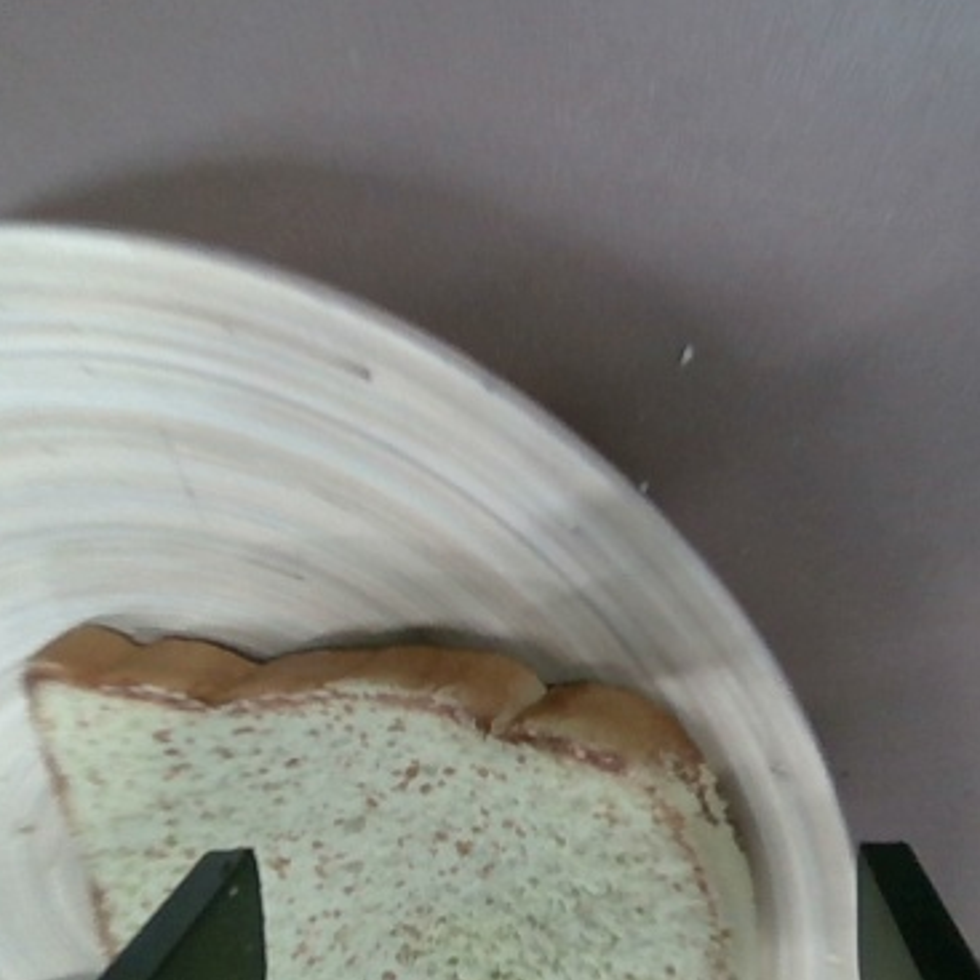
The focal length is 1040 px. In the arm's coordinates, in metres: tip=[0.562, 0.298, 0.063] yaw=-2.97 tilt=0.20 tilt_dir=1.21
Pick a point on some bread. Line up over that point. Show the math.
Bread: at (506, 885)
Spot straight below the gripper: (579, 788)
Offset right in the picture ≈ -0.015 m
Offset up in the picture ≈ -0.025 m
Picture right, in the arm's axes = (cos(yaw), sin(yaw)) = (cos(-2.97), sin(-2.97)) = (-0.985, -0.171)
Picture up, in the arm's axes = (-sin(yaw), cos(yaw)) = (0.171, -0.985)
Move = offset right * picture right + offset up * picture up = -0.015 * (-0.985, -0.171) + (-0.025) * (0.171, -0.985) = (0.010, 0.027) m
Goal = tip + move = (0.562, 0.298) + (0.010, 0.027) = (0.572, 0.325) m
Distance to move = sqrt(0.010^2 + 0.027^2) = 0.029 m
Already lined up (within 0.02 m)? 0.029 >= 0.02, so no
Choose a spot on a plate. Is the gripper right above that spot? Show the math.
Plate: at (44, 431)
Spot straight below the gripper: (579, 788)
Offset right in the picture ≈ -0.099 m
Offset up in the picture ≈ 0.062 m
Picture right, in the arm's axes = (cos(yaw), sin(yaw)) = (cos(-2.97), sin(-2.97)) = (-0.985, -0.171)
Picture up, in the arm's axes = (-sin(yaw), cos(yaw)) = (0.171, -0.985)
Move = offset right * picture right + offset up * picture up = -0.099 * (-0.985, -0.171) + 0.062 * (0.171, -0.985) = (0.108, -0.044) m
Goal = tip + move = (0.562, 0.298) + (0.108, -0.044) = (0.670, 0.254) m
Distance to move = sqrt(0.108^2 + (-0.044)^2) = 0.117 m
Lined up (within 0.02 m)? 0.117 >= 0.02, so no
